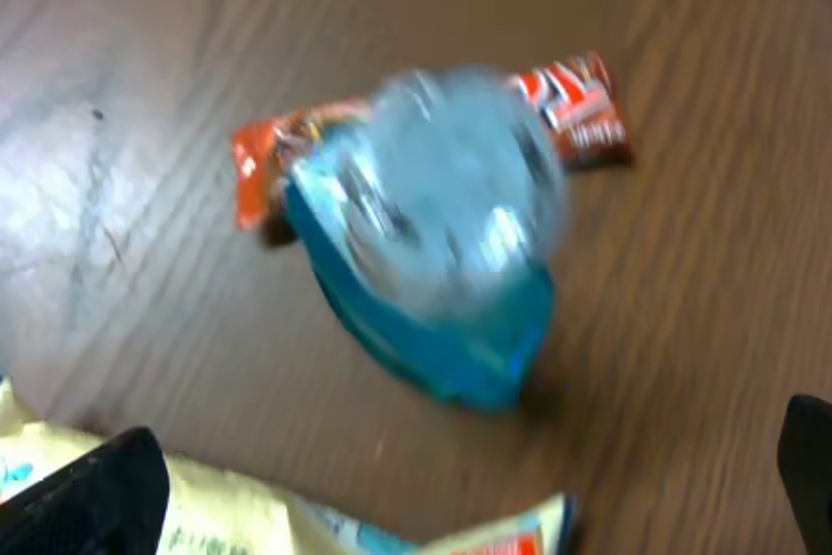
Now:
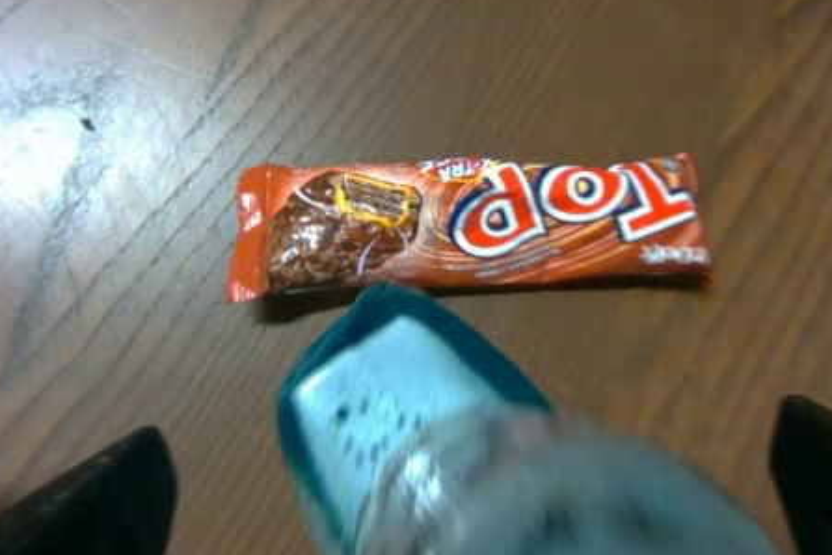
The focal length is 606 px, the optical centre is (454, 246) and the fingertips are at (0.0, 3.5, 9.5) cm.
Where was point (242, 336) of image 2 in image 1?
[256, 260]
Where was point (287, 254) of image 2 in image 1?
[279, 183]
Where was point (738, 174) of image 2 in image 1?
[647, 63]
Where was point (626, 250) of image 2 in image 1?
[557, 138]
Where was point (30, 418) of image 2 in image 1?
[99, 348]
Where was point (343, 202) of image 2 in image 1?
[317, 134]
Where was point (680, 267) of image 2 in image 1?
[604, 146]
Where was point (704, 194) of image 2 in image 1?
[619, 86]
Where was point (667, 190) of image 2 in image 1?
[581, 82]
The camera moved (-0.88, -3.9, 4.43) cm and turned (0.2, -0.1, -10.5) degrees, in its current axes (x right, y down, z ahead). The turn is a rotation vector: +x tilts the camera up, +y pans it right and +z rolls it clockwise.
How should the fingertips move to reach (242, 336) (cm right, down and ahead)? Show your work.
In image 1: (256, 260)
Lens distortion: small
With the camera's turn undone = (256, 260) rotated by (-0.2, 0.1, 10.5) degrees = (258, 226)
Disparity in y = 226 - 336 = -110 px
Pixels from centre = 226 - 246 = -20 px
Depth = (focal length * move down - pixels from centre * move ahead) / disparity = (606 * (-3.9) - (-20) * 4.43) / (-110) = (-2363.4 - (-88.6)) / (-110) = -2274.8 / (-110) = 20.7 cm
Right of the camera = (x - centre x) * depth / focal length = (242 - 454) * 20.7 / 606 = -7.2 cm
Down from the camera = (y - centre y) * depth / focal length = (336 - 246) * 20.7 / 606 = 3.1 cm
Offset = (right, down, depth) - fingertips = (-7.2, 3.1, 20.7) - (0.0, 3.5, 9.5) = (-7.2, -0.4, 11.2) cm
Would closing now pinch that exact spot? no
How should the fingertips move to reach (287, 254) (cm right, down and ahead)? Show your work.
In image 1: (279, 183)
Lens distortion: small
With the camera's turn undone = (279, 183) rotated by (-0.2, 0.1, 10.5) degrees = (294, 154)
Disparity in y = 154 - 254 = -100 px
Pixels from centre = 154 - 246 = -92 px
Depth = (focal length * move down - pixels from centre * move ahead) / disparity = (606 * (-3.9) - (-92) * 4.43) / (-100) = (-2363.4 - (-407.56)) / (-100) = -1955.84 / (-100) = 19.6 cm
Right of the camera = (x - centre x) * depth / focal length = (287 - 454) * 19.6 / 606 = -5.4 cm
Down from the camera = (y - centre y) * depth / focal length = (254 - 246) * 19.6 / 606 = 0.3 cm
Offset = (right, down, depth) - fingertips = (-5.4, 0.3, 19.6) - (0.0, 3.5, 9.5) = (-5.4, -3.2, 10.1) cm
Would closing now pinch that exact spot? no
